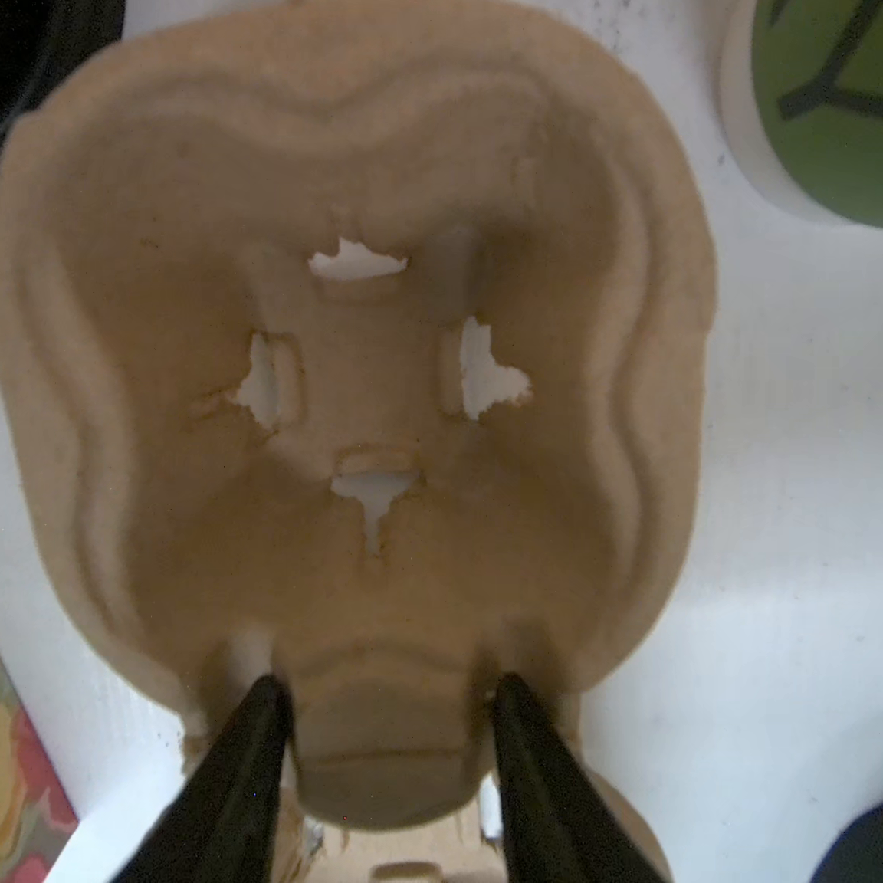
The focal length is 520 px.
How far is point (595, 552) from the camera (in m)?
0.084
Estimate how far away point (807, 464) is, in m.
0.123
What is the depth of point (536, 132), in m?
0.075
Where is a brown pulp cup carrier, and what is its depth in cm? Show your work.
Location: (431, 127)
Edge pixels: (283, 5), (469, 800)
Apparent size = sqrt((469 - 283)**2 + (800 - 5)**2) = 816 px
Actual size ~ 11.4 cm
Depth = focal length * actual size / apparent size = 520 * 11.4 / 816 = 7.3 cm
